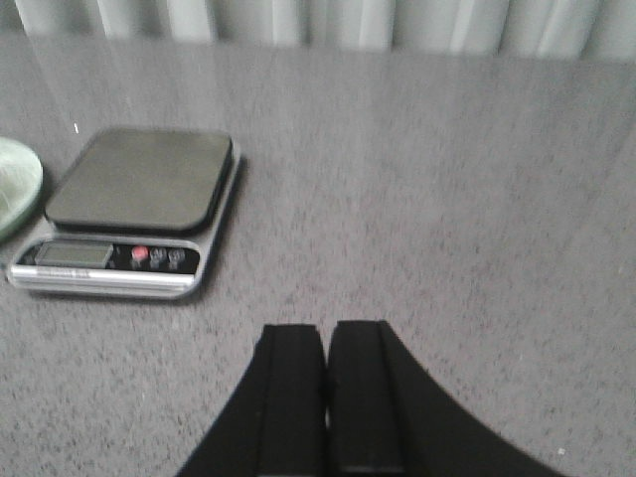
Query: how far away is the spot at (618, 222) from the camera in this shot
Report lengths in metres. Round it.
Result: 0.45m
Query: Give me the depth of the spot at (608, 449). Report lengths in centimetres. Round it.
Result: 30cm
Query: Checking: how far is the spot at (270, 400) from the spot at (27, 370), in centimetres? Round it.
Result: 33cm
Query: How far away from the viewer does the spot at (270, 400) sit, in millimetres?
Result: 81mm
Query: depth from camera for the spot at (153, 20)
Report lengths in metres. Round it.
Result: 0.77m
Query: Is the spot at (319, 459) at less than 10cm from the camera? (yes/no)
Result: yes
